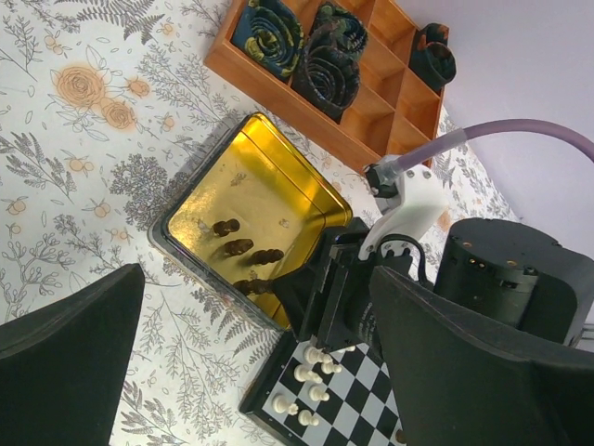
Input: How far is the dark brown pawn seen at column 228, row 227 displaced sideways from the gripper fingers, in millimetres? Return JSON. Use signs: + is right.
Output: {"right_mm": -34}
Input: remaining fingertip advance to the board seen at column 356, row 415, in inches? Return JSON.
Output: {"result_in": 2.1}
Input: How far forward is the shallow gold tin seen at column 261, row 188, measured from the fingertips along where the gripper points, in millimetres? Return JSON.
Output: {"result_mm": 254}
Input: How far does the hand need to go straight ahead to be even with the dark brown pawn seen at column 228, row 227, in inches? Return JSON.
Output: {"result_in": 7.1}
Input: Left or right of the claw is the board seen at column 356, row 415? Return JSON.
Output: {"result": "right"}
